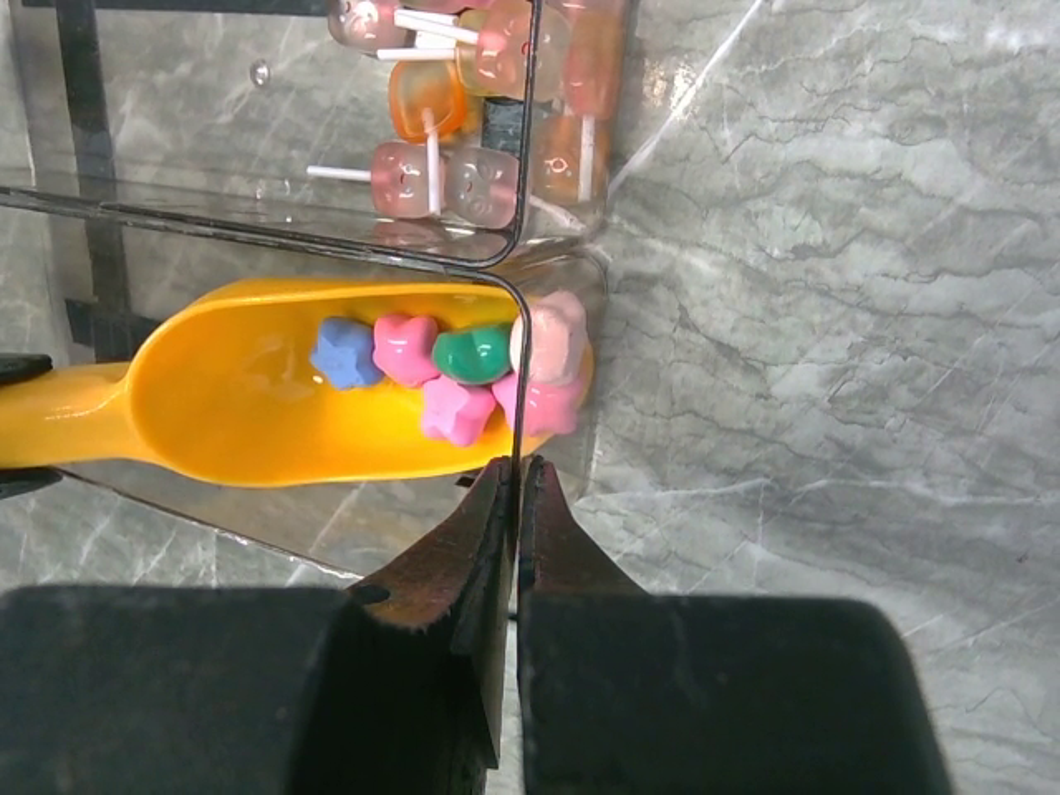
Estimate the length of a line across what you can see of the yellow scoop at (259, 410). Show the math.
Actual size ≈ 5.7 cm
Opposite edges: (259, 280), (259, 486)
Size in the image = 486 - 280 = 206 px
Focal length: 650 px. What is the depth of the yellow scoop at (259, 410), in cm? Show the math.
Distance from the camera = focal length * actual size / size in the image = 650 * 5.7 / 206 = 18.0 cm
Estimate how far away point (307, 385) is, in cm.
19.6
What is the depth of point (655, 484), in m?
0.19
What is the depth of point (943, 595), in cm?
16.8
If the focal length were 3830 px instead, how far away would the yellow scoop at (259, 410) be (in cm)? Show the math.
Distance from the camera = focal length * actual size / size in the image = 3830 * 5.7 / 206 = 106.0 cm
